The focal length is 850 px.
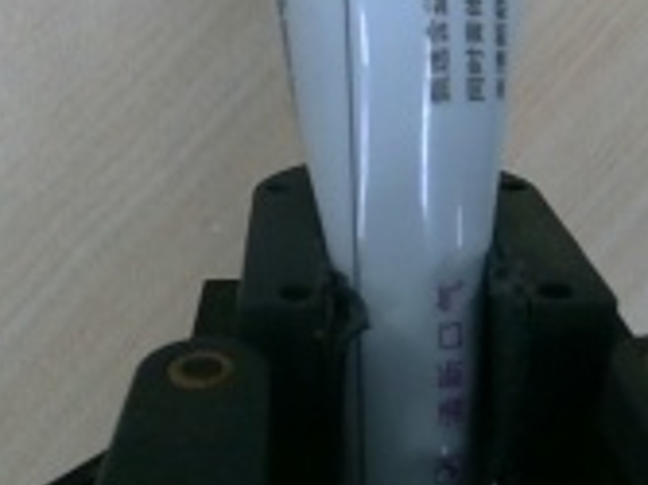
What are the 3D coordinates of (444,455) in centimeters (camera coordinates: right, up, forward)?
(1.2, -2.2, 8.9)

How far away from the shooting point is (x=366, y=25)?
79 millimetres

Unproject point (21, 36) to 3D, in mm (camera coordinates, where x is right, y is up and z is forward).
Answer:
(-49, 34, 135)

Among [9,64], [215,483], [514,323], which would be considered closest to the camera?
[215,483]

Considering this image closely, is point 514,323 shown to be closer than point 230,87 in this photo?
Yes

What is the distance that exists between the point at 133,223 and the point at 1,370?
3.2 centimetres

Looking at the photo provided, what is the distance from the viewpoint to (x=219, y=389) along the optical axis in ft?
0.23

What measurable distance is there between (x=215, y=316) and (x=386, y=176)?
0.075ft

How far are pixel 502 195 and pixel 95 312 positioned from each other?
0.07 meters

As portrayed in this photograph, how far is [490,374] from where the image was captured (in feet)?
0.28

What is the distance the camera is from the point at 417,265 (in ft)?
0.28

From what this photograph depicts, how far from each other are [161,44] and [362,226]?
68 mm

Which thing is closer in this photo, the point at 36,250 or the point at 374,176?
the point at 374,176

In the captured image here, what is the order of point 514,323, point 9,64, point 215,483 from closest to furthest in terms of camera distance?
point 215,483 → point 514,323 → point 9,64

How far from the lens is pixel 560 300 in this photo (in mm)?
76

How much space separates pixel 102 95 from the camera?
0.448 feet

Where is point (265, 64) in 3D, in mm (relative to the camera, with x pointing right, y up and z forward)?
(-10, 30, 139)

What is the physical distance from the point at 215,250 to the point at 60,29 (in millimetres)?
44

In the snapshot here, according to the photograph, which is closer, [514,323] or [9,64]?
[514,323]

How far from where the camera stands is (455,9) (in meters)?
0.08

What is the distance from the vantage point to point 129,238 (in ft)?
0.46

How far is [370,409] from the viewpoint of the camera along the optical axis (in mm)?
88

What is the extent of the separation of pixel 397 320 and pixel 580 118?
0.251 ft
